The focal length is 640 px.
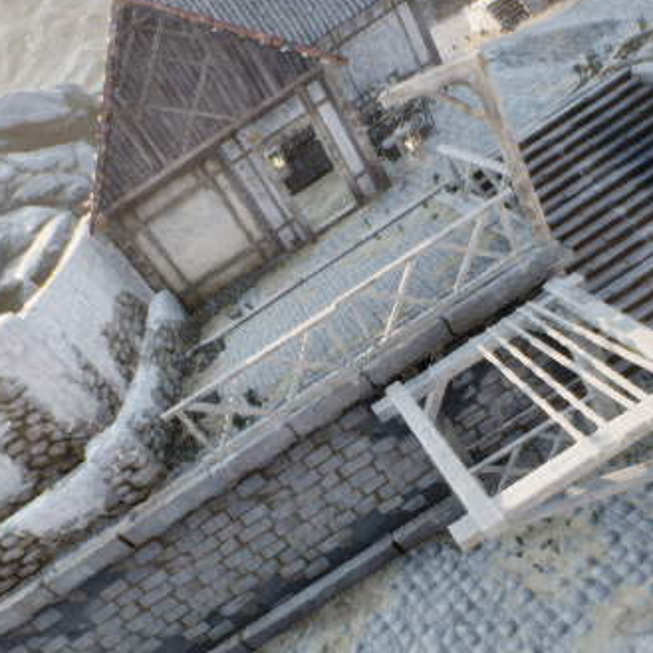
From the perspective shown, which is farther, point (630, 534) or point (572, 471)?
point (630, 534)

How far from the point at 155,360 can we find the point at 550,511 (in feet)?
26.1

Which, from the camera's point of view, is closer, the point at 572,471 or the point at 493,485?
the point at 572,471

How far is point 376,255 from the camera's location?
12691 mm

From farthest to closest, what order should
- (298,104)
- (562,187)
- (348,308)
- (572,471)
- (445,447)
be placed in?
1. (298,104)
2. (562,187)
3. (348,308)
4. (445,447)
5. (572,471)

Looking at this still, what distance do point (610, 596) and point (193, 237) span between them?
10767 mm

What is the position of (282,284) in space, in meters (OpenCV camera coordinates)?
(-0.93, -0.84, 13.99)

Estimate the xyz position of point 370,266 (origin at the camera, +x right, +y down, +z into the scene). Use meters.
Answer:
(0.86, -1.09, 12.41)

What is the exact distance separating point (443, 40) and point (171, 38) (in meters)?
14.1

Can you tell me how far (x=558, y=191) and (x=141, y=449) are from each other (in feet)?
30.3

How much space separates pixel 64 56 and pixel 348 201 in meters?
64.4

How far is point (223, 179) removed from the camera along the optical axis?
14.1 metres

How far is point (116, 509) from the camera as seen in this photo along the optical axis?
9.88 metres

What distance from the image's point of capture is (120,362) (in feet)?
39.1

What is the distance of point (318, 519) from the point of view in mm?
10419

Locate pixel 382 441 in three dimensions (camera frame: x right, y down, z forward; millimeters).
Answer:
(924, 1924, 10260)

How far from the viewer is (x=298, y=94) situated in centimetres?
1383

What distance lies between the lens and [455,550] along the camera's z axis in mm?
10214

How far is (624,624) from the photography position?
26.1 feet

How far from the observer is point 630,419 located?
6.75 m

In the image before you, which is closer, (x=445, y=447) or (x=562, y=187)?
(x=445, y=447)

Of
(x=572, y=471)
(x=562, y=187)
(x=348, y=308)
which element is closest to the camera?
(x=572, y=471)

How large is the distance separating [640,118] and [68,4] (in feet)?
262
